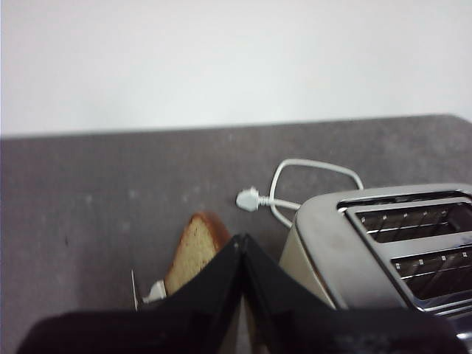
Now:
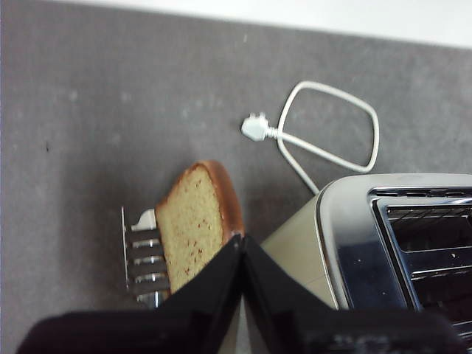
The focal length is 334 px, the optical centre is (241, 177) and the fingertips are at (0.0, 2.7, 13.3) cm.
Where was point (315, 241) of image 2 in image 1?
[300, 254]
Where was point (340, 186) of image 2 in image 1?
[312, 203]
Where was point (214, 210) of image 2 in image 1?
[210, 247]
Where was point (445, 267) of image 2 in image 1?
[424, 253]
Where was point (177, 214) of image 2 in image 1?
[182, 271]
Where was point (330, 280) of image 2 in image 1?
[323, 286]
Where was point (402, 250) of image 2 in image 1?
[378, 243]
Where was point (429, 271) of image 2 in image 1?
[407, 256]
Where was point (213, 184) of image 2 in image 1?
[206, 224]
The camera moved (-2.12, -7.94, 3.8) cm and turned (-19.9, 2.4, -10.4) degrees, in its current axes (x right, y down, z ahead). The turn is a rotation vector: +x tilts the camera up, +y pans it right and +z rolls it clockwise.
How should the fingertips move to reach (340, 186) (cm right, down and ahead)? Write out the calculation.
In image 1: (312, 203)
Lens distortion: small
Without the rotation = (312, 203) rotated by (19.9, -2.4, 10.4) degrees = (304, 97)
Parallax in y = 97 - 186 = -89 px
Pixels from centre = 97 - 177 = -80 px
Depth = (focal length · move down - pixels from centre · move ahead) / parallax = (334 · (-7.94) - (-80) · 3.8) / (-89) = (-2651.96 - (-304)) / (-89) = -2347.96 / (-89) = 26.4 cm
Right of the camera = (x - centre x) · depth / focal length = (340 - 241) · 26.4 / 334 = 7.8 cm
Down from the camera = (y - centre y) · depth / focal length = (186 - 177) · 26.4 / 334 = 0.7 cm
Offset = (right, down, depth) - fingertips = (7.8, 0.7, 26.4) - (0.0, 2.7, 13.3) = (7.8, -2.0, 13.1) cm
Would the fingertips close on that exact spot? no
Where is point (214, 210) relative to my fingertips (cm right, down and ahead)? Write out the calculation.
In image 1: (210, 247)
Lens distortion: small
Without the rotation = (210, 247) rotated by (19.9, -2.4, 10.4) degrees = (195, 122)
Parallax in y = 122 - 210 = -88 px
Pixels from centre = 122 - 177 = -55 px
Depth = (focal length · move down - pixels from centre · move ahead) / parallax = (334 · (-7.94) - (-55) · 3.8) / (-88) = (-2651.96 - (-209)) / (-88) = -2442.96 / (-88) = 27.8 cm
Right of the camera = (x - centre x) · depth / focal length = (214 - 241) · 27.8 / 334 = -2.2 cm
Down from the camera = (y - centre y) · depth / focal length = (210 - 177) · 27.8 / 334 = 2.7 cm
Offset = (right, down, depth) - fingertips = (-2.2, 2.7, 27.8) - (0.0, 2.7, 13.3) = (-2.2, 0.0, 14.5) cm
Would the fingertips close on that exact spot? no
